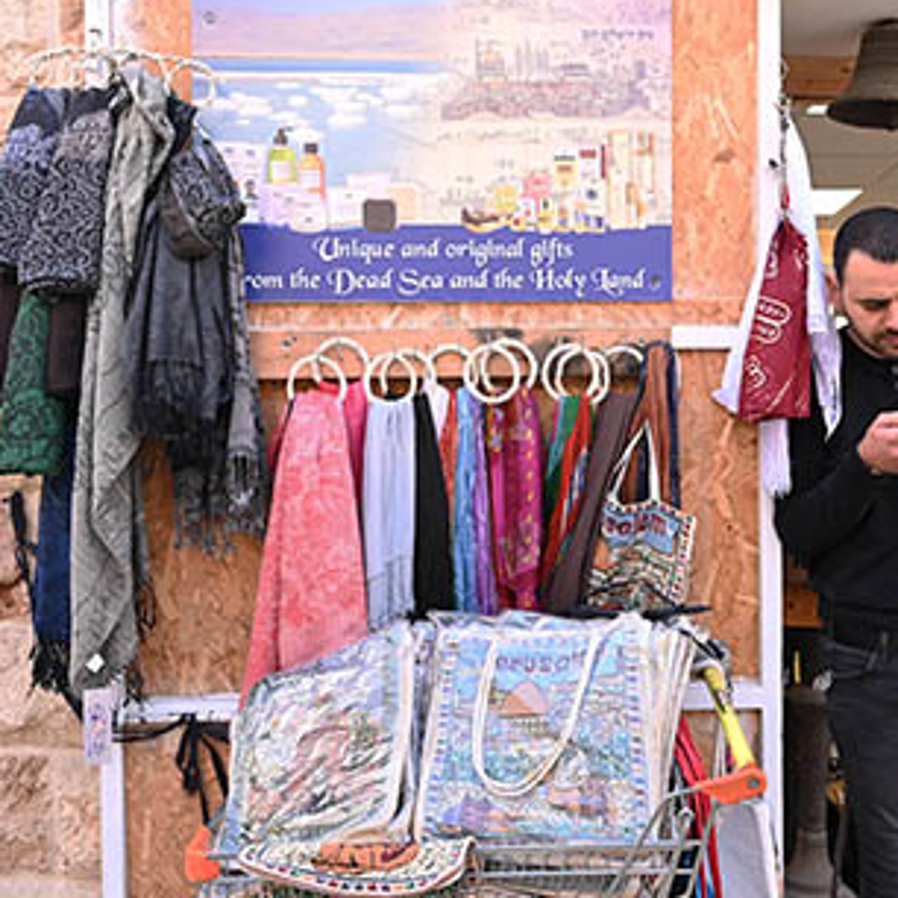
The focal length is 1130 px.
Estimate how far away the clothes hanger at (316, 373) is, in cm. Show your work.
Endpoints: (285, 381), (348, 381)
True span ~ 13.1 cm
Apparent span = 348 - 285 = 63 px
Depth = focal length * true span / apparent span = 1130 * 13.1 / 63 = 235.0 cm
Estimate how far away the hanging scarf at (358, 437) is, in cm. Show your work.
Endpoints: (358, 381), (358, 507)
True span ~ 26.2 cm
Apparent span = 507 - 381 = 126 px
Depth = focal length * true span / apparent span = 1130 * 26.2 / 126 = 235.0 cm
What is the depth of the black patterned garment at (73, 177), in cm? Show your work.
Endpoints: (79, 88), (56, 293)
True span ~ 38.8 cm
Apparent span = sqrt((79 - 56)**2 + (293 - 88)**2) = 206 px
Depth = focal length * true span / apparent span = 1130 * 38.8 / 206 = 212.8 cm
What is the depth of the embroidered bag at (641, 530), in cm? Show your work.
Endpoints: (648, 425), (627, 611)
True span ~ 38.4 cm
Apparent span = sqrt((648 - 627)**2 + (611 - 425)**2) = 187 px
Depth = focal length * true span / apparent span = 1130 * 38.4 / 187 = 232.0 cm
